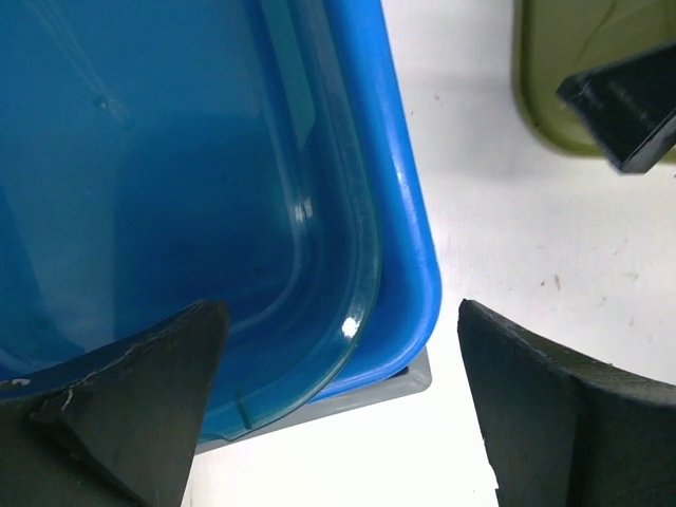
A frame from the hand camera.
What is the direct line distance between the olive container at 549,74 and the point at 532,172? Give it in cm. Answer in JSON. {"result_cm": 9.4}
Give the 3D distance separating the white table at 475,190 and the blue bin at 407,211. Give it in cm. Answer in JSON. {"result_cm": 23.3}
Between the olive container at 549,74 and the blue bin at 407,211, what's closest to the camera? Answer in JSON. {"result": "blue bin"}
